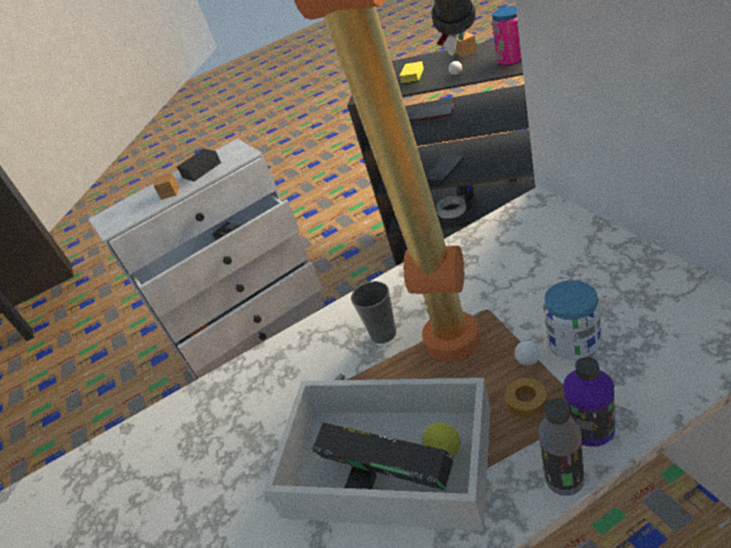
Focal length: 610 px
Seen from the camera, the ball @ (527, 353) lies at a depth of 38.6in.
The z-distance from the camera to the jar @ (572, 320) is 36.8in.
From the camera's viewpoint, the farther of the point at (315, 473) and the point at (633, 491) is the point at (633, 491).
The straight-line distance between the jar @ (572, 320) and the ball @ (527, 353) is 3.7in.
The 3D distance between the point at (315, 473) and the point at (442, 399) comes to 9.0in.
